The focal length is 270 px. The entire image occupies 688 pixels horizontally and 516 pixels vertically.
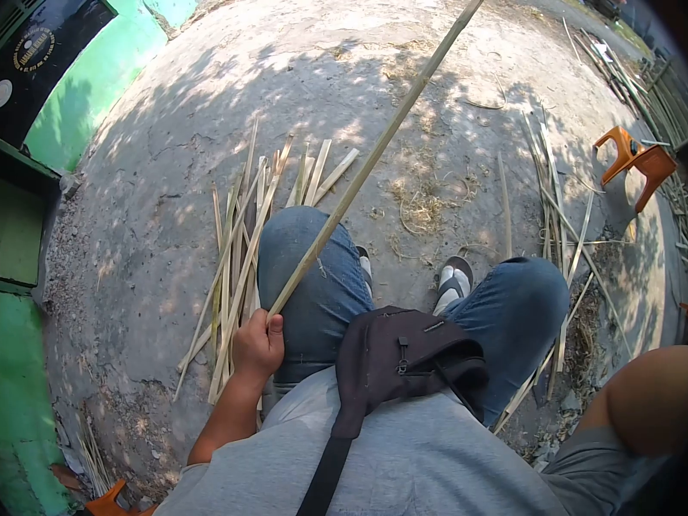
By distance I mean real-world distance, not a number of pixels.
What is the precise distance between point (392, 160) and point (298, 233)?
2.022 ft

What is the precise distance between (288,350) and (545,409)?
98.6 cm

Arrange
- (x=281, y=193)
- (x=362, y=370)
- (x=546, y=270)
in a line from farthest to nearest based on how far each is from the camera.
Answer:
(x=281, y=193)
(x=546, y=270)
(x=362, y=370)

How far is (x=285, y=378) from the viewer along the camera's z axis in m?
0.410

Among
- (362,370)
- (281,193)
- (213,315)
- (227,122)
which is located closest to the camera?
(362,370)

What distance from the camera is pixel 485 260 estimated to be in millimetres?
767

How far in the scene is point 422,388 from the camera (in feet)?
0.892

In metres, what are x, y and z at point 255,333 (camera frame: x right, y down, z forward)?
(-0.134, 0.115, 0.375)

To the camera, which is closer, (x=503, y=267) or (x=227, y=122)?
(x=503, y=267)

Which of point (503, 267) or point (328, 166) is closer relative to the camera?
point (503, 267)

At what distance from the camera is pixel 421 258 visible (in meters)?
0.782

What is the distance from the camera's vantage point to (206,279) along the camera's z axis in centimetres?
78.4

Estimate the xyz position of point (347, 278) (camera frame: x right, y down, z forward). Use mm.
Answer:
(6, 32, 417)

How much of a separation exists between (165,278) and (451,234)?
3.247ft

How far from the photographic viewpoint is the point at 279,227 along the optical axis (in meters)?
0.393

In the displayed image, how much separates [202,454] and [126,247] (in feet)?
3.109

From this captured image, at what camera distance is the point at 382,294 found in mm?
774

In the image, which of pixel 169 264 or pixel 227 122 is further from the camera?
pixel 227 122

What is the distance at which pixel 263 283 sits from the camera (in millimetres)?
411

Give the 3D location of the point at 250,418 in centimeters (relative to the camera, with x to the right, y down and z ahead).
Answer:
(-14.3, 25.2, 33.9)

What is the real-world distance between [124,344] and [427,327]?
109.4 centimetres

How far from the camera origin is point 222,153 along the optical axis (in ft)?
3.049

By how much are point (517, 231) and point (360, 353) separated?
77.1cm
